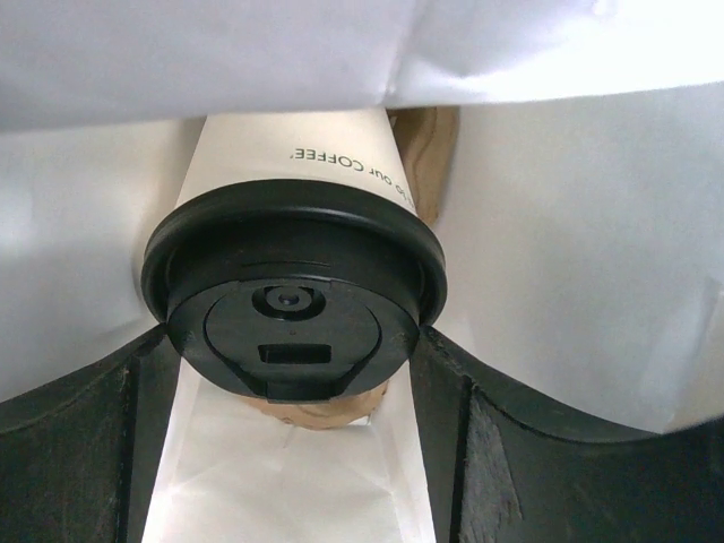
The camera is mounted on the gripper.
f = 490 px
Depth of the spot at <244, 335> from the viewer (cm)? 13.4 cm
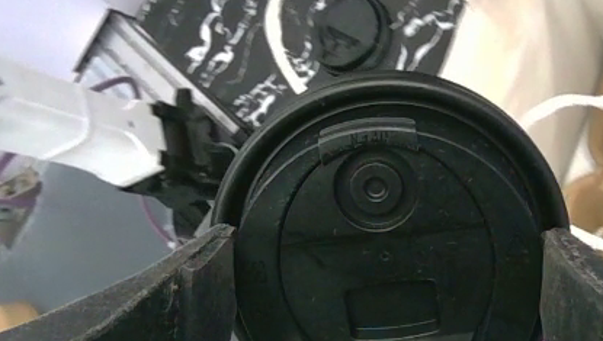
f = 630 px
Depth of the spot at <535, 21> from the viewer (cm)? 33.3 cm
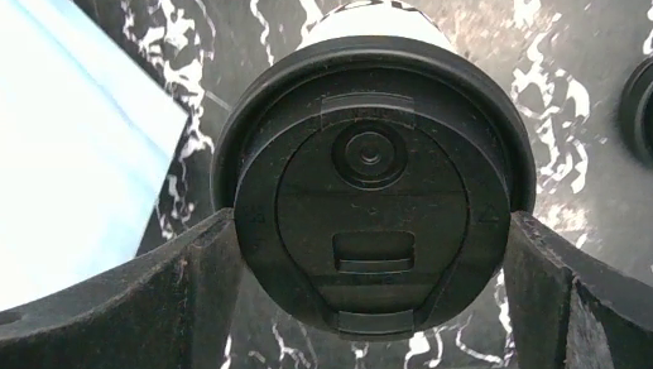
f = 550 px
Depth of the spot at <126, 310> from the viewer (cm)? 8.9 cm
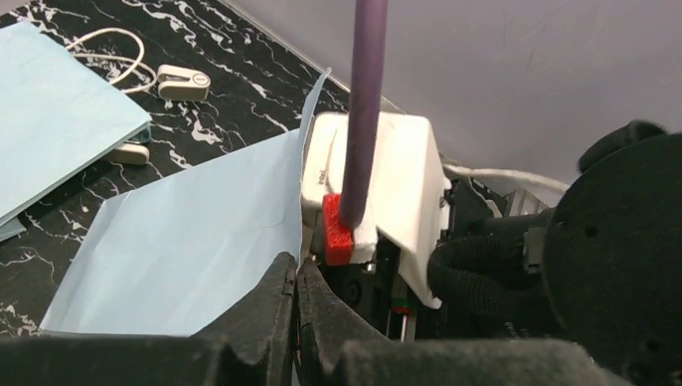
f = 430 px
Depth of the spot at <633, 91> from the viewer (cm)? 58.6 cm
